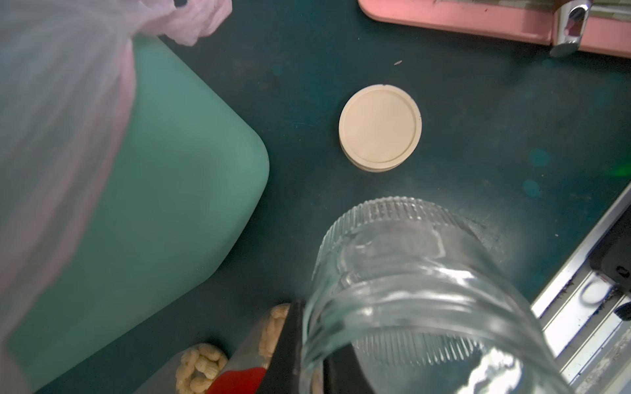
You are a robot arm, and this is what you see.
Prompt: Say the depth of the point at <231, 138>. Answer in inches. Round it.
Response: Approx. 6 inches

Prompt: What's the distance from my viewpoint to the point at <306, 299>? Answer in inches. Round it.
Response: Approx. 9 inches

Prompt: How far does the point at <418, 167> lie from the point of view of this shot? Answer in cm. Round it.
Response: Approx. 22 centimetres

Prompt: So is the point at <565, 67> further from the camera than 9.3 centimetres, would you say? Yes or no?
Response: Yes

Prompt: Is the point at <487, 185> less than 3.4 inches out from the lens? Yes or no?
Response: No

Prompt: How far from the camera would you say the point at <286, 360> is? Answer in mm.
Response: Approx. 63 millimetres

